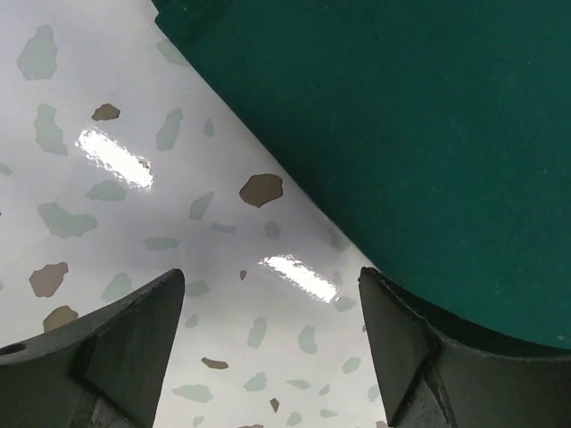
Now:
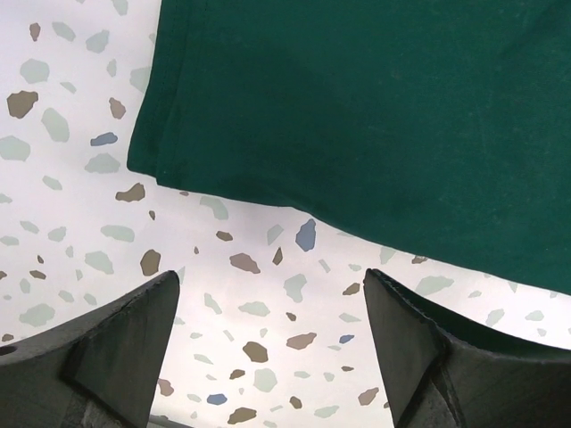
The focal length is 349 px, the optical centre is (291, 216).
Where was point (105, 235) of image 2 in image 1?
out of view
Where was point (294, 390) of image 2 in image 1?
out of view
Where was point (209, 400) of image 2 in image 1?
out of view
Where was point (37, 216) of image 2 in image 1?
out of view
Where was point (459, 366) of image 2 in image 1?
on the gripper
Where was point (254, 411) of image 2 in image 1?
out of view
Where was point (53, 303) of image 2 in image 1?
out of view
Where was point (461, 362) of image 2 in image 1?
on the gripper
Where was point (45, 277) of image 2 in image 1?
out of view
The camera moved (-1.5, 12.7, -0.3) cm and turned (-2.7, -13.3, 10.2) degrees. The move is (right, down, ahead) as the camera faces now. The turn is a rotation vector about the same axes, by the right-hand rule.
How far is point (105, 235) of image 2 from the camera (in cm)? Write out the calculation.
Match in image 1: out of view, so can't triangulate
Depth by eye ≈ 21.9 cm
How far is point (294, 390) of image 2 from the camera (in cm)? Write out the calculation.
Match in image 1: out of view, so can't triangulate
Depth by eye ≈ 26.5 cm
